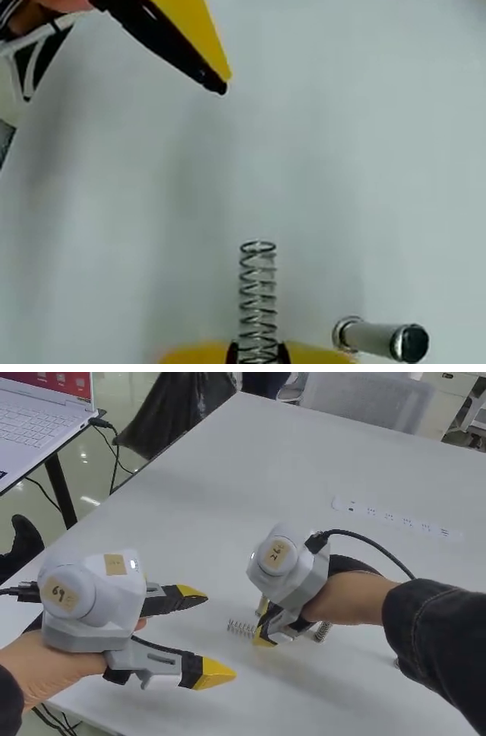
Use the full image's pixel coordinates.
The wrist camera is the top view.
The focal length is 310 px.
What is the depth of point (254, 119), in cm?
16.7
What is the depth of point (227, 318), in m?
0.13
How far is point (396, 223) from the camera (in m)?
0.14
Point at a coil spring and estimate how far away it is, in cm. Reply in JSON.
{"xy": [258, 294], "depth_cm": 13.2}
